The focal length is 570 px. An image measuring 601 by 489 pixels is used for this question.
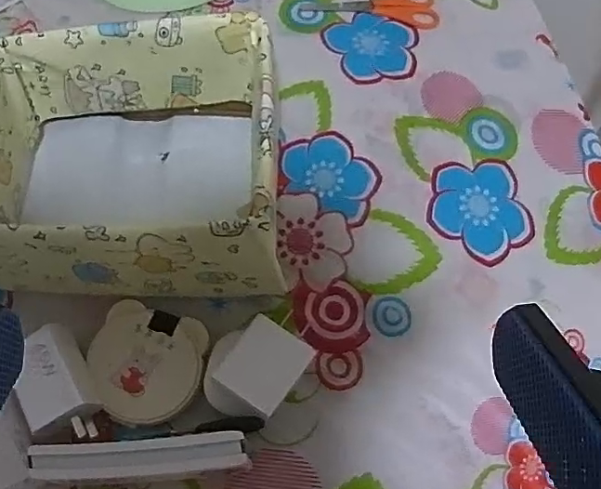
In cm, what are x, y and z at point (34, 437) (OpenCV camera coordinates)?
(-16.2, 12.8, 32.0)

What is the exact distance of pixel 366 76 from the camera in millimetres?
447

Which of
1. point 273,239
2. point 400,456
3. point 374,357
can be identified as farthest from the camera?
point 374,357

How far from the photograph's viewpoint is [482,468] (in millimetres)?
320

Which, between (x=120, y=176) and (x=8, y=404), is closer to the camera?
(x=8, y=404)

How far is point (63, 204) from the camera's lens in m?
0.386

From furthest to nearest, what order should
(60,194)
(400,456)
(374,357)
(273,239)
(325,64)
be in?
1. (325,64)
2. (60,194)
3. (374,357)
4. (400,456)
5. (273,239)

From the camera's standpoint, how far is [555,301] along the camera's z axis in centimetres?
36.4

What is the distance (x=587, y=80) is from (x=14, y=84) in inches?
36.47

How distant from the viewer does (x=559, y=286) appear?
0.369 metres

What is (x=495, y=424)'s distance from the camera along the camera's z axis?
1.085 feet

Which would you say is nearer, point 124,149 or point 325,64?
point 124,149

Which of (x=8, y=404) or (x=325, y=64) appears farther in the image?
(x=325, y=64)

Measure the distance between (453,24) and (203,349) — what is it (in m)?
0.352

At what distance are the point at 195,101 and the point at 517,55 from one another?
28.4 centimetres

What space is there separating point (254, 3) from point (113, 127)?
0.181 meters

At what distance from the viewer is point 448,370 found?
0.346 metres

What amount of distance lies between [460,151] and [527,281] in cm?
11.1

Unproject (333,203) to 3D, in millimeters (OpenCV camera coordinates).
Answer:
(23, -28, 396)

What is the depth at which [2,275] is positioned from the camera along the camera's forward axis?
0.326 m

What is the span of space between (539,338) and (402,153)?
32.8 centimetres

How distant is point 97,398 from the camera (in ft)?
1.058

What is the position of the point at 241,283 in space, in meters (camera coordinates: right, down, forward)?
(-0.034, 0.022, 0.328)
